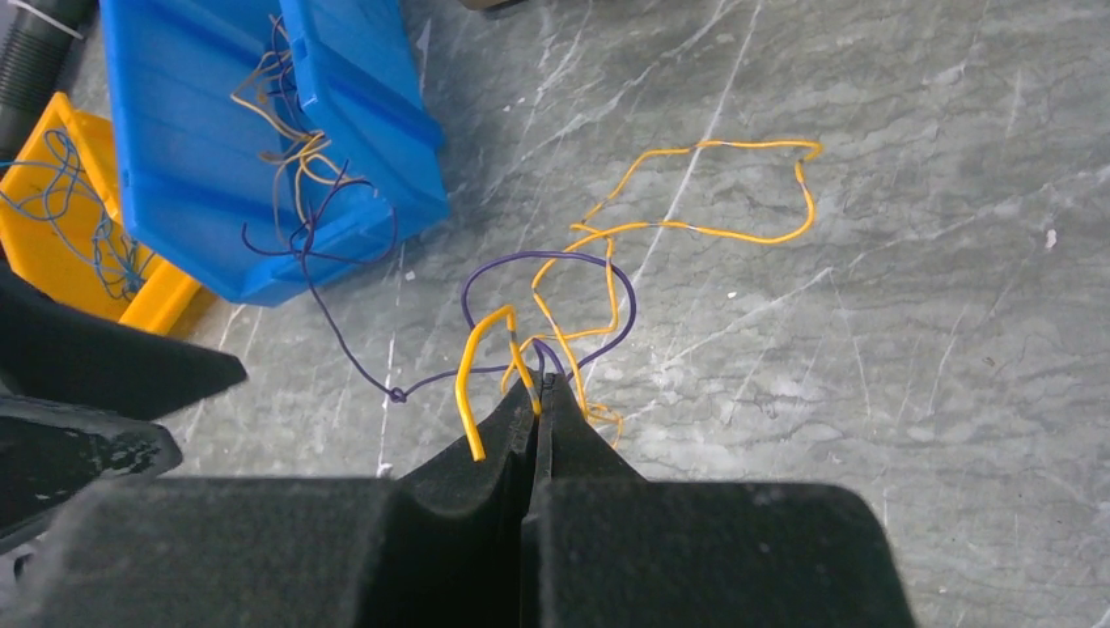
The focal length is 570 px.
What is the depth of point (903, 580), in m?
0.24
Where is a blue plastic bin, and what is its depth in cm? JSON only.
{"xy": [186, 45], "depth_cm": 38.3}
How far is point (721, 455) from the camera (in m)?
0.28
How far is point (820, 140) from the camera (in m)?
0.27
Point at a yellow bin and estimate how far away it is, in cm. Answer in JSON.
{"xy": [55, 271], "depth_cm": 44.2}
